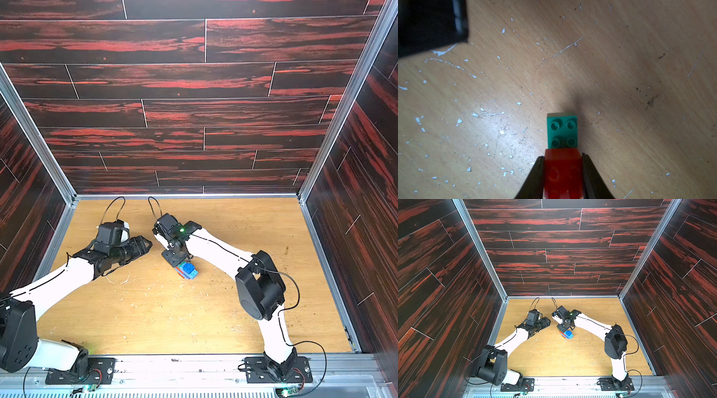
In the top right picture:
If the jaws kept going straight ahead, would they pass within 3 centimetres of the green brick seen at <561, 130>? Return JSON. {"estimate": true}
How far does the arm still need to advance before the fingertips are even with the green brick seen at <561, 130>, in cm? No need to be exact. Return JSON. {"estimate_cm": 2}
